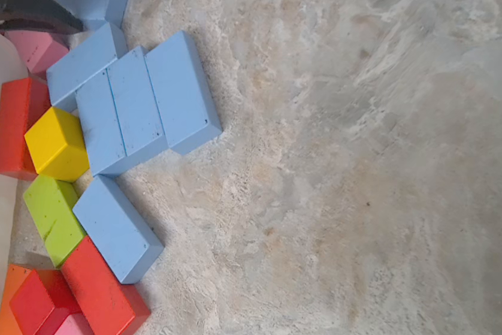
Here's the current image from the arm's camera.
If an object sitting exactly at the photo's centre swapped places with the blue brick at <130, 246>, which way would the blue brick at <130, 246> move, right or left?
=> right
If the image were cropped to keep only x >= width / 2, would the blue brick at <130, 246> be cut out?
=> yes
